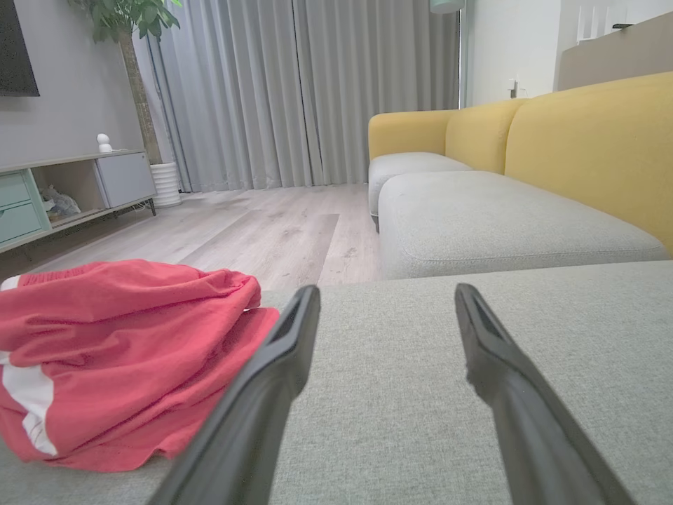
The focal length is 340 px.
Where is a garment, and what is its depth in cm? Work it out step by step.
Pixel: (105, 351)
Opposite edges: (92, 470), (116, 261)
Apparent size = sqrt((116 - 92)^2 + (470 - 261)^2) = 210 px
Actual size ≈ 14.0 cm
Distance = focal length * actual size / apparent size = 340 * 14.0 / 210 = 22.7 cm
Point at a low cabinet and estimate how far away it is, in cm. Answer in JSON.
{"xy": [8, 204], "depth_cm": 150.6}
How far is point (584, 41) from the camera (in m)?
1.470
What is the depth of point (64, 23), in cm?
217.2
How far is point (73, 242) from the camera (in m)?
2.045
